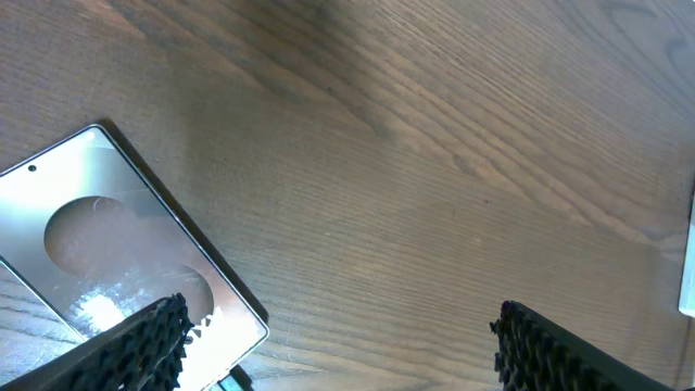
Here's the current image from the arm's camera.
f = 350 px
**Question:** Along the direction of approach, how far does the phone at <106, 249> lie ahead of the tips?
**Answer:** 9.5 centimeters

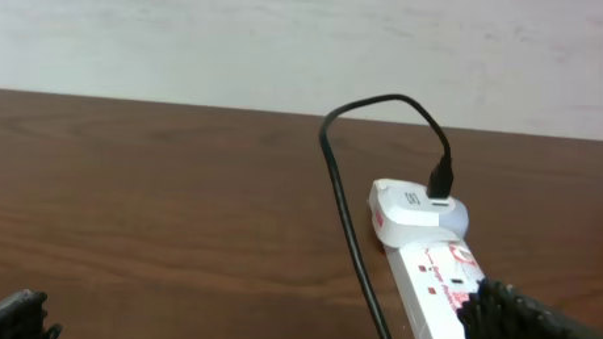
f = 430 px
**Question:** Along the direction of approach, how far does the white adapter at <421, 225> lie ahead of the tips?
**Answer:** 21.2 centimeters

